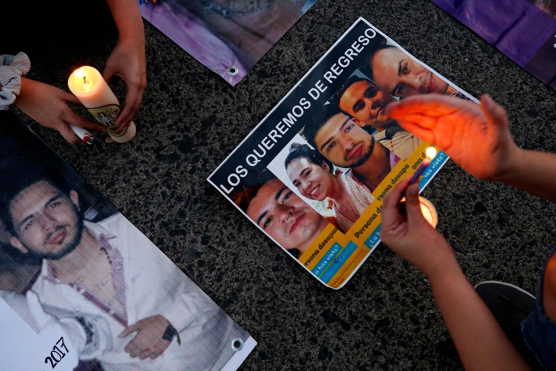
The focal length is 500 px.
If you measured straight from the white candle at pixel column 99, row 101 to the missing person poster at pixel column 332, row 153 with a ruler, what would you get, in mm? 377 millimetres
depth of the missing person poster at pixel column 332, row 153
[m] 0.841 metres
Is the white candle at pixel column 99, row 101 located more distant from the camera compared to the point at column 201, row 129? no
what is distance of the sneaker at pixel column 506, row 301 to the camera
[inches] 31.3 inches
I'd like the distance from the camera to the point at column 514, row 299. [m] 0.796 metres
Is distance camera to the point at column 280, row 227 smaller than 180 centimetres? yes
